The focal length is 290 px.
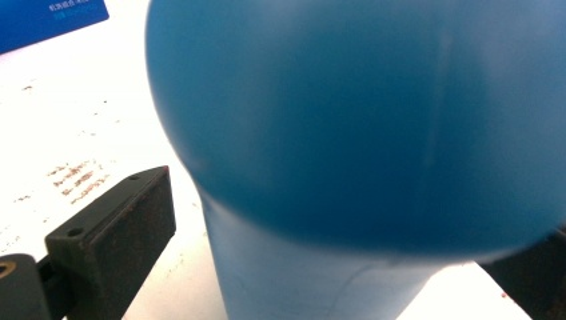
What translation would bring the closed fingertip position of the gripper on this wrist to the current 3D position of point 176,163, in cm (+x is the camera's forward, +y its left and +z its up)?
(10.9, 9.0, 0.4)

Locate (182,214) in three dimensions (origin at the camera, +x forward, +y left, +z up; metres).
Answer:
(0.194, 0.067, -0.037)

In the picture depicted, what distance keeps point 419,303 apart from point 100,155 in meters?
0.242

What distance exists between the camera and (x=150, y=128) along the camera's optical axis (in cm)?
24.3

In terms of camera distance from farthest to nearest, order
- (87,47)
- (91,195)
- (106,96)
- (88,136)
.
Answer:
(87,47) → (106,96) → (88,136) → (91,195)

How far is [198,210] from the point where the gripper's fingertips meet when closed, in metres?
0.111

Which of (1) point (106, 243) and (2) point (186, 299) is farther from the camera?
(2) point (186, 299)

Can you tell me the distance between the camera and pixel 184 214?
0.194 meters

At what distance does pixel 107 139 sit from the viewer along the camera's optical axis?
0.233 m

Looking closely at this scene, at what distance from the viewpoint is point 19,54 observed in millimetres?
302

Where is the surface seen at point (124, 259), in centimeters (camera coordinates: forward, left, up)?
(7.0, 3.8, -2.4)

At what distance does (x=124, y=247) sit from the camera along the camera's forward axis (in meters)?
0.070

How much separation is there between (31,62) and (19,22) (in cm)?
4.5

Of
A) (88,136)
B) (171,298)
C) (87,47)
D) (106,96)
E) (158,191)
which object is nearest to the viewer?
(158,191)

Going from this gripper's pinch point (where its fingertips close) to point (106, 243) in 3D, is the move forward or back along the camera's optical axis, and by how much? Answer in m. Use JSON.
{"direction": "back", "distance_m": 0.050}

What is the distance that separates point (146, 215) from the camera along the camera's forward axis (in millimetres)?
80

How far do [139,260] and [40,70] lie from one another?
315 millimetres

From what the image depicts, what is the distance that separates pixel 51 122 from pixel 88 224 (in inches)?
9.37

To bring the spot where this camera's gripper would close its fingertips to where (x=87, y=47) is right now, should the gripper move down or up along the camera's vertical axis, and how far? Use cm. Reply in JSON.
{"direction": "up", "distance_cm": 13.1}

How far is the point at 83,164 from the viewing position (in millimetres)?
214

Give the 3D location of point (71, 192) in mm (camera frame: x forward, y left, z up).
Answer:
(199, 146, -23)

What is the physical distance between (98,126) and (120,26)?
18.3 centimetres

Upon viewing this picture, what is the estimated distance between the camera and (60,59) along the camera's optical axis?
0.301 m

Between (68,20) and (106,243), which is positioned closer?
(106,243)

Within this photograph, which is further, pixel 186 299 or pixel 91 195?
pixel 91 195

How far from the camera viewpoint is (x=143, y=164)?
0.715ft

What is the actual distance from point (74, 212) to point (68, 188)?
2.2cm
